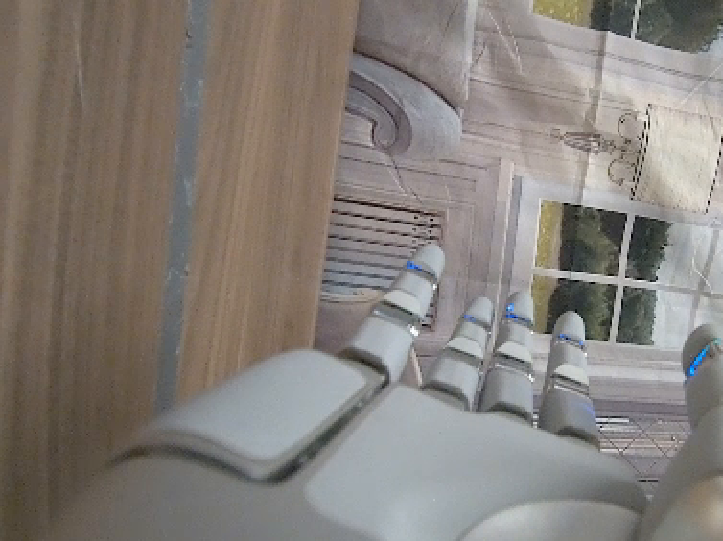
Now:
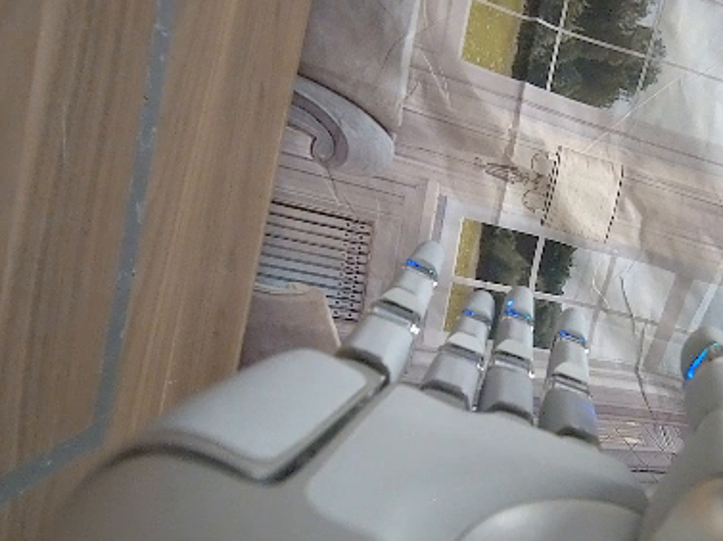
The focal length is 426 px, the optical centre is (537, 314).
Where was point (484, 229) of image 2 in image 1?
[565, 210]
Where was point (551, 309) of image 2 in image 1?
[645, 298]
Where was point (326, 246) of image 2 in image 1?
[394, 244]
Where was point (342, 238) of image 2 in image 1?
[410, 234]
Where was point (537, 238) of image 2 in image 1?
[626, 216]
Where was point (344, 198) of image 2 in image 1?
[410, 188]
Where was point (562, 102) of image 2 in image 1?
[651, 51]
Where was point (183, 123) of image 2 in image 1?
[235, 82]
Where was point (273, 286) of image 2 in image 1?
[340, 294]
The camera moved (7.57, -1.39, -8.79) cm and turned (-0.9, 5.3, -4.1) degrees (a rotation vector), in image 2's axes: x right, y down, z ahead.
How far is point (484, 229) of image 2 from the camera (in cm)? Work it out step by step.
In image 1: (565, 210)
Lens distortion: small, but non-square pixels can throw off triangulation
Estimated depth ≈ 64.7 cm
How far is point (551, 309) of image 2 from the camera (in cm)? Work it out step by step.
In image 1: (645, 298)
Lens distortion: small
Corrected for the turn = (645, 298) rotated by (0.9, -5.3, 4.1) degrees = (605, 298)
Shift in x = 605 − 551 = 54 px
Pixels from centre = 605 − 537 = 68 px
Depth = (focal length × move right − pixels from centre × move ahead) / shift = (426 × 7.57 − 68 × (-8.79)) / 54 = (3224.82 − (-597.72)) / 54 = 3822.54 / 54 = 70.8 cm
